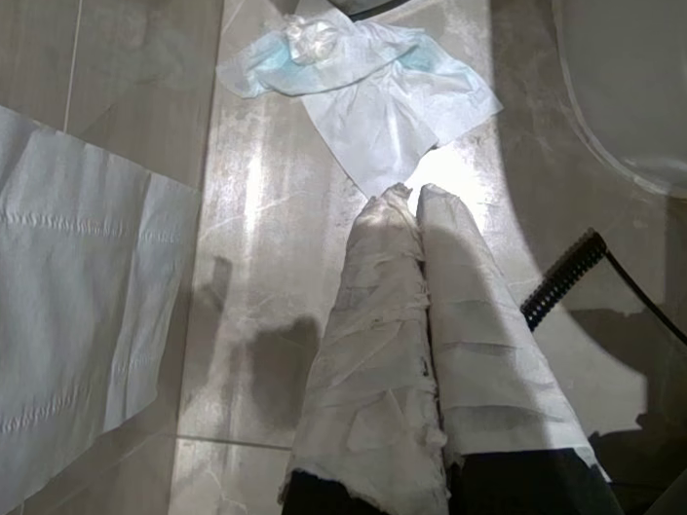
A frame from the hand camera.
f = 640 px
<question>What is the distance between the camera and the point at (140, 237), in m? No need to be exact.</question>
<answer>Approximately 0.24 m</answer>
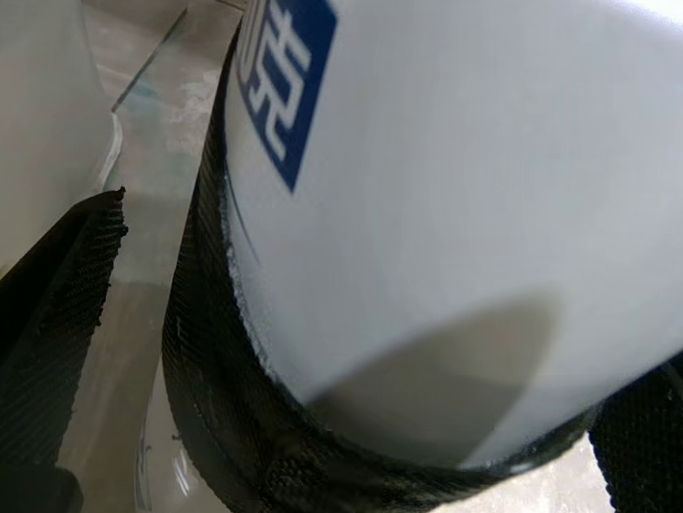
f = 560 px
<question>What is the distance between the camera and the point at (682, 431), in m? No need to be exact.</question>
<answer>Approximately 0.08 m</answer>
